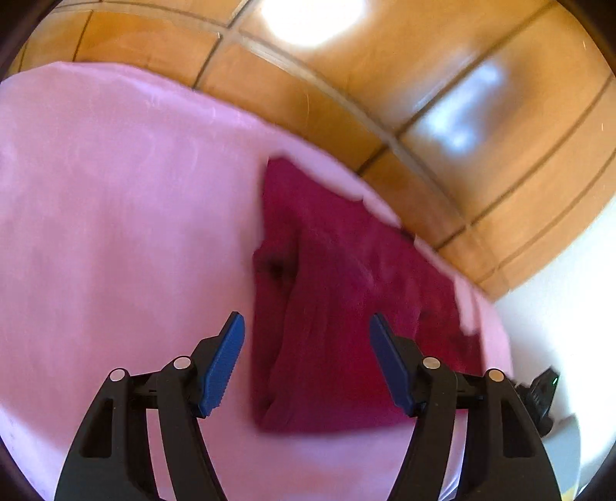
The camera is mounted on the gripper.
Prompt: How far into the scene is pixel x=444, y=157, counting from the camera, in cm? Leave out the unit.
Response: 43.4

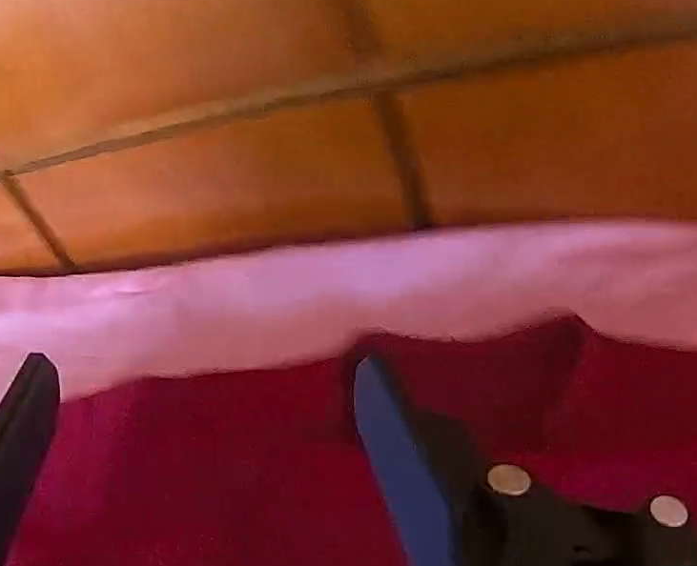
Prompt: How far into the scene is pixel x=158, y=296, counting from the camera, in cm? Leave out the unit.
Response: 43.1

